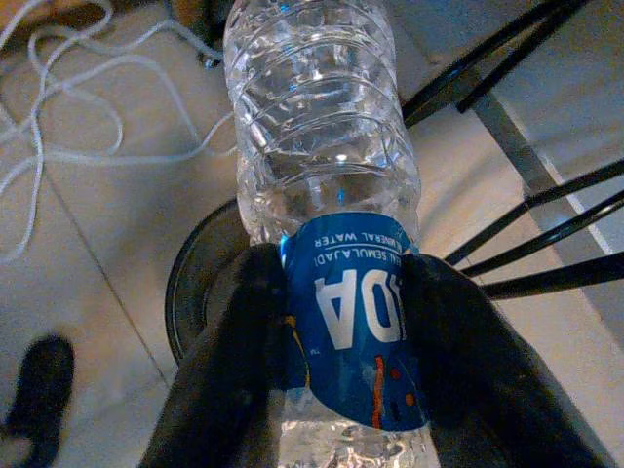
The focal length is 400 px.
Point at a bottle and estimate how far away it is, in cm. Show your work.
Location: (330, 184)
Opposite edges: (253, 241), (417, 225)
Size in pixels = √((417 − 253)² + (241 − 225)²) = 165 px
Actual size ≈ 4.8 cm
Distance from the camera = focal length × actual size ÷ size in pixels = 400 × 4.8 ÷ 165 = 11.6 cm
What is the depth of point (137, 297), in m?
0.619
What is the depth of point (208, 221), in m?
0.441
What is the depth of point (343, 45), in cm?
12.4
